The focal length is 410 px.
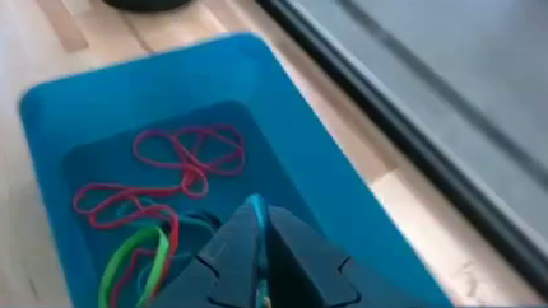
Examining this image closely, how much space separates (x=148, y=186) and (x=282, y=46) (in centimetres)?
20.7

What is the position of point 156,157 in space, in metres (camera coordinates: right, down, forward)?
(-0.095, 0.003, 0.327)

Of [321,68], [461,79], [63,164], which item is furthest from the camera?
[461,79]

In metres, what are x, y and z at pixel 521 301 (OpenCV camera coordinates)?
(0.179, 0.107, 0.320)

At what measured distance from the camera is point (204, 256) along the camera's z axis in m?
0.075

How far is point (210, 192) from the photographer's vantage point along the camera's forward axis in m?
0.318

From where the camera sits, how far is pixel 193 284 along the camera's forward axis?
6.4 centimetres

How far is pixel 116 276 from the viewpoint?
0.267m

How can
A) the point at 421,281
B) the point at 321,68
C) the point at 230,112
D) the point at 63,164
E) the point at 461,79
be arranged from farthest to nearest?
1. the point at 461,79
2. the point at 321,68
3. the point at 230,112
4. the point at 63,164
5. the point at 421,281

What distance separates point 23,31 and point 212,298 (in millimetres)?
419

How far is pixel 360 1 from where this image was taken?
6.593ft

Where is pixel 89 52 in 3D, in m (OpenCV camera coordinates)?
(-0.175, -0.096, 0.378)

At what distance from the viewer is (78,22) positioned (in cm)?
39.8

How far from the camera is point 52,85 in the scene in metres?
0.269

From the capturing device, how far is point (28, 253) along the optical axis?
0.879ft

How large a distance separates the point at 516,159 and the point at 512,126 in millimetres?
162

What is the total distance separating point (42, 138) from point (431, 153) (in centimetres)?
30.8

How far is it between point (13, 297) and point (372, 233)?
0.780ft

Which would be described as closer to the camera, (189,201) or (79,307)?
(79,307)

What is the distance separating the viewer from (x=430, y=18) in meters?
2.028

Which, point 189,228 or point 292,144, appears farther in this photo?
point 292,144

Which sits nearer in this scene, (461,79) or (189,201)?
(189,201)

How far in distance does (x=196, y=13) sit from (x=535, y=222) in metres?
1.451
